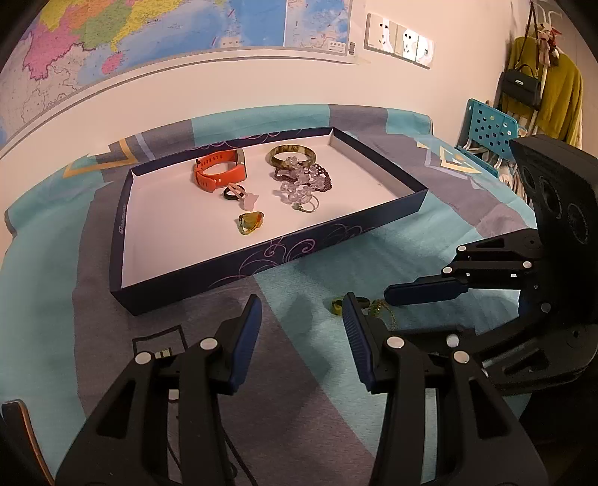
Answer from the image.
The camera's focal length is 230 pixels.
Prompt: distance from camera to the patterned cloth at (430, 224)? A rough figure will do. Answer in a sentence.
Response: The estimated depth of the patterned cloth at (430, 224) from the camera is 223 mm.

Prompt: Is the dark blue tray at (262, 258) nearer to the camera than point (394, 178), or the other way round? Answer in a sentence.
Response: Between point (394, 178) and the dark blue tray at (262, 258), the one more in the foreground is the dark blue tray at (262, 258).

Prompt: distance from the patterned cloth at (430, 224) to the dark blue tray at (262, 258)? A rough figure will do. Answer in a sentence.
Response: The dark blue tray at (262, 258) lies at a distance from the patterned cloth at (430, 224) of about 184 mm.

